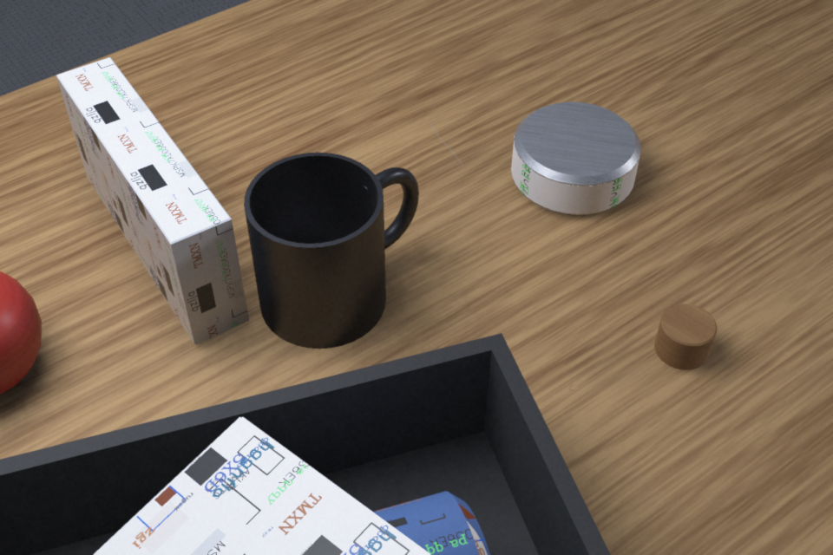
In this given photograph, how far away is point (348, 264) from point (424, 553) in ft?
0.72

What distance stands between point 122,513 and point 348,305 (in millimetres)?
167

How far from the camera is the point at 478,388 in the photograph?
1.808ft

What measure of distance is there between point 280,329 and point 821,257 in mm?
349

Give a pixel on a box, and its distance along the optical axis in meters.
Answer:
(156, 200), 0.585 meters

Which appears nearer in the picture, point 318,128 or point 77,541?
point 77,541

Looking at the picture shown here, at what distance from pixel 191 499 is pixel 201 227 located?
0.17 m

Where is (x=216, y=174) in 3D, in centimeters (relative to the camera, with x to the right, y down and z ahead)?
(-13.9, -7.1, 73.1)

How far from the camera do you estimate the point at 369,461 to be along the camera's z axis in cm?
56.9

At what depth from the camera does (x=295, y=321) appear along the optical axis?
611mm

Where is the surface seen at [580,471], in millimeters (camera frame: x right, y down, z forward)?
(89, 105, 570)

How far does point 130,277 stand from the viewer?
66.4 centimetres

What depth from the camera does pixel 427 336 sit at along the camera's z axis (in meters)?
0.63

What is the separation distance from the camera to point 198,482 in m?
0.45

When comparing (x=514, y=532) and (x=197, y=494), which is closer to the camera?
(x=197, y=494)

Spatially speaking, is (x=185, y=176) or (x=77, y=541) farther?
(x=185, y=176)

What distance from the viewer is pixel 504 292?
0.66 metres

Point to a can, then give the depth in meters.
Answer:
(575, 158), 0.691 meters

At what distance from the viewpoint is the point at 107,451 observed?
1.613ft
